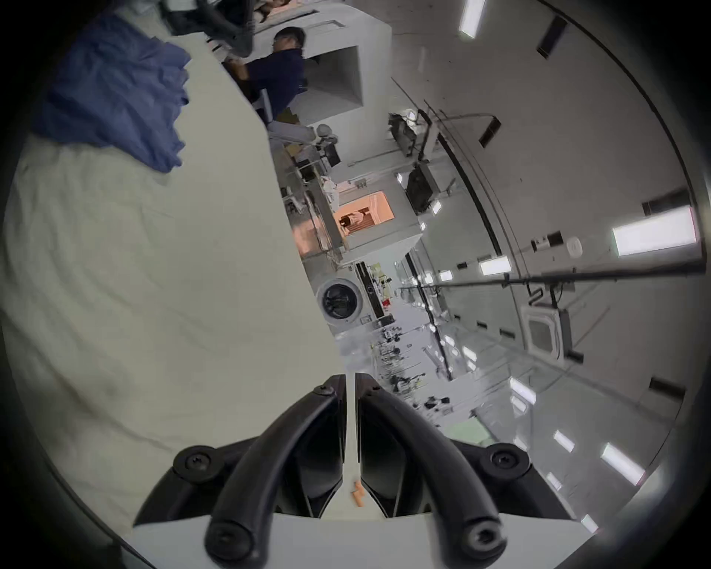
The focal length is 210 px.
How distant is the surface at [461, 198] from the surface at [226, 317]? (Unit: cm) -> 850.8 cm.
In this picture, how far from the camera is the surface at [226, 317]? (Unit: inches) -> 13.5 in.
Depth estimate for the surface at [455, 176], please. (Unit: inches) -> 262.5 in.
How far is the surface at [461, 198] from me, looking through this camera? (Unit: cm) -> 690.0 cm.
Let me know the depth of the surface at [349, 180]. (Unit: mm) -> 6330 mm.
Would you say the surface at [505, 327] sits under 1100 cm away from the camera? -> Yes.
